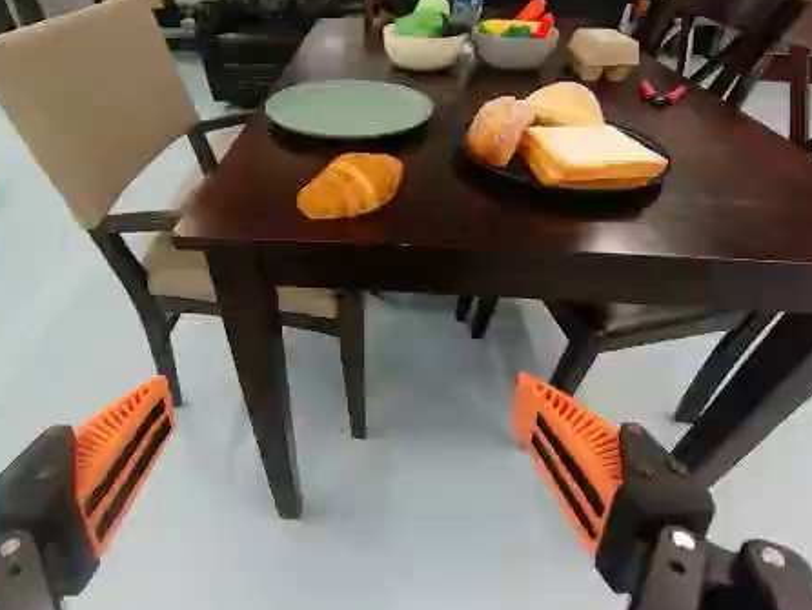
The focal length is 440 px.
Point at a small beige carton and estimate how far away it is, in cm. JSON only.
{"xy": [603, 55], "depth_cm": 78.5}
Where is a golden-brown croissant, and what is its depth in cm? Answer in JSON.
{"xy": [350, 184], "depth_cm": 44.3}
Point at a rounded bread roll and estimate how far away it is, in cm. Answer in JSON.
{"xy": [499, 132], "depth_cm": 51.6}
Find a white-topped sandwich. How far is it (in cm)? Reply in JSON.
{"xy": [594, 153], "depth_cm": 48.0}
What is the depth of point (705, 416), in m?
0.64
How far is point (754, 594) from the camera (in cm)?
9.4
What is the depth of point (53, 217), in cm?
185.9
